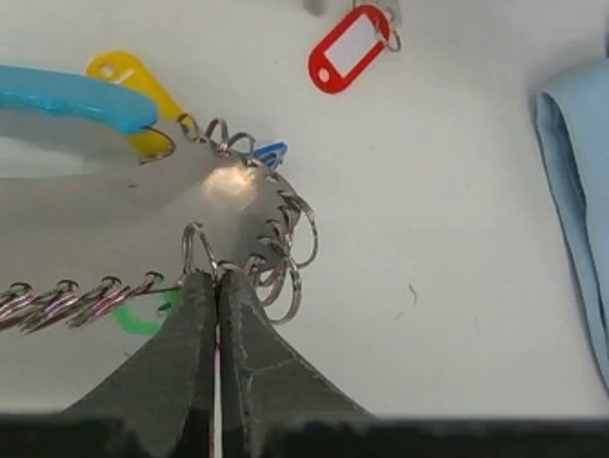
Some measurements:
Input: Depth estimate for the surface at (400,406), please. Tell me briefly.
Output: 32.1 centimetres, roughly.
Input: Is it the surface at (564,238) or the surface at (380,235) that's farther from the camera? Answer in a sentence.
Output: The more distant is the surface at (564,238).
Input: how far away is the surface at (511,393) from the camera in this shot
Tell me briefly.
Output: 36.0 centimetres or so.
